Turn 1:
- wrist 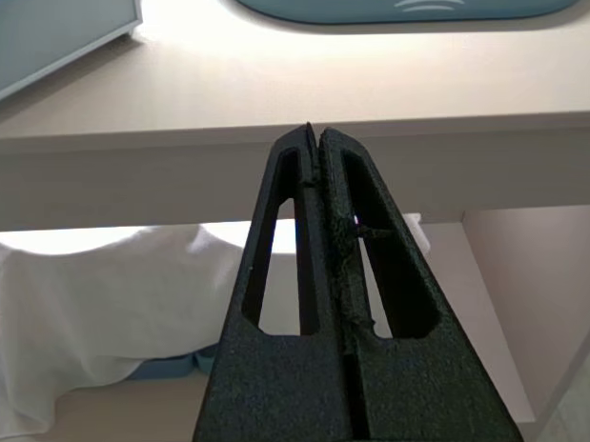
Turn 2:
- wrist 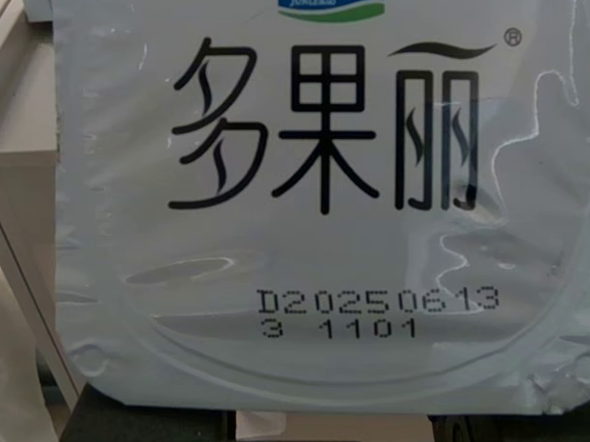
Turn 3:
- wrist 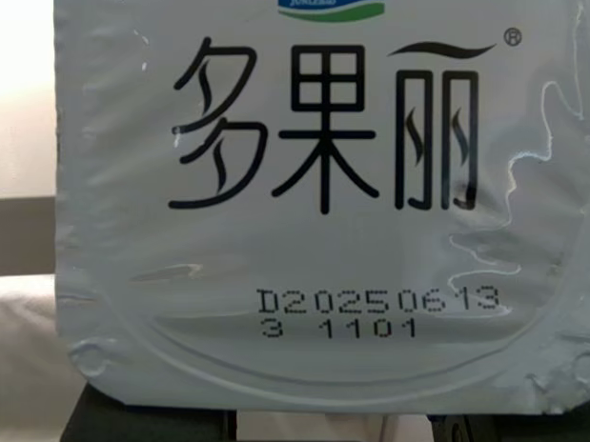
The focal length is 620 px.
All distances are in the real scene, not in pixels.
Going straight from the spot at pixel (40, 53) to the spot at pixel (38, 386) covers 0.454 metres.
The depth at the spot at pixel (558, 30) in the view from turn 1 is 0.505 metres.
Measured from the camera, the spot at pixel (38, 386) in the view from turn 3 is 0.804 metres away.
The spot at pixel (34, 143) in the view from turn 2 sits 0.410 metres from the camera.
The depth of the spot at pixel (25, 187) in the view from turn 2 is 0.428 metres.
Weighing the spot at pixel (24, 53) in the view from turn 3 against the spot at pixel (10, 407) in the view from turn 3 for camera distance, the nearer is the spot at pixel (24, 53) in the view from turn 3.
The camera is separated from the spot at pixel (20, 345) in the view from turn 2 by 0.744 metres.
